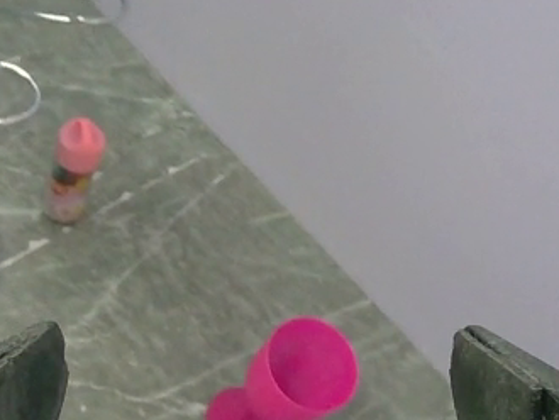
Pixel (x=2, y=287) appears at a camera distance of 639 mm.
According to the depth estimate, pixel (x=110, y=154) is 782 mm from the camera.
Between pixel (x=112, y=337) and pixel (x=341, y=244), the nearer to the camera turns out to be pixel (x=112, y=337).
